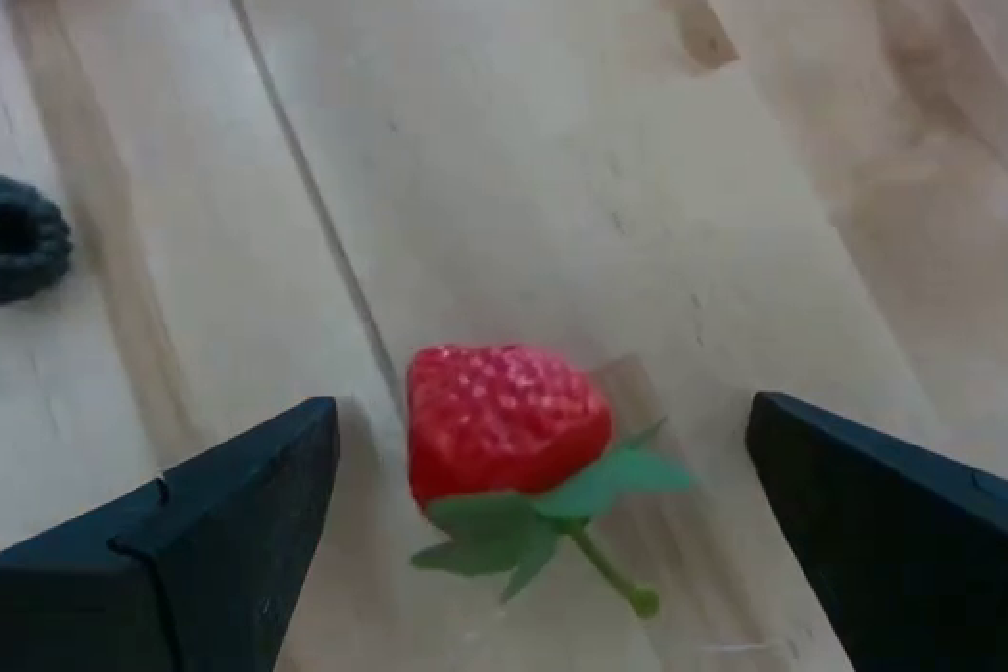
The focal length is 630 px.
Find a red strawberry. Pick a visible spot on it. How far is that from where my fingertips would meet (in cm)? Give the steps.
Where the fingertips would meet: pixel (562, 431), depth ≈ 10.9 cm
Red strawberry: pixel (511, 415), depth ≈ 8.9 cm
Ahead = object depth - fingertip depth = 8.9 - 10.9 = -2.0 cm
Right of the fingertips ≈ -0.9 cm
Down from the fingertips ≈ -0.6 cm
Total distance = √(ahead² + right² + down²) = √((-2.0)² + (-0.9)² + (-0.6)²) = 2.3 cm
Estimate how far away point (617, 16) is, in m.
0.122
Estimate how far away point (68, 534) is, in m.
0.061
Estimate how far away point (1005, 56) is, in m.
0.118
